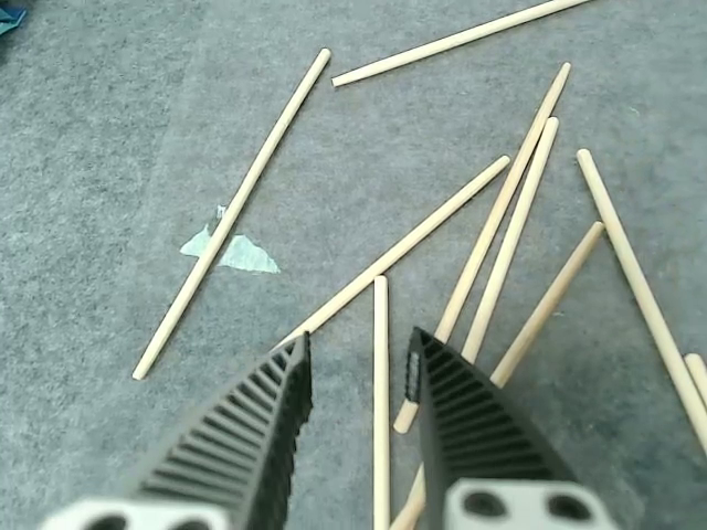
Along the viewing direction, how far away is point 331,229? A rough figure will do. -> 23 centimetres
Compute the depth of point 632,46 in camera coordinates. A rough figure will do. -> 25 centimetres
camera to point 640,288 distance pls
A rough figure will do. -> 20 centimetres
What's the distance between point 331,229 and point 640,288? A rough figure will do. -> 13 centimetres
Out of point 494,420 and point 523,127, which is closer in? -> Point 494,420
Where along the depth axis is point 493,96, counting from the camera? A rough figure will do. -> 25 centimetres
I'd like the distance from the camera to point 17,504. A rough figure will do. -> 20 centimetres
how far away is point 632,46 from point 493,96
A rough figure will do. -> 7 centimetres
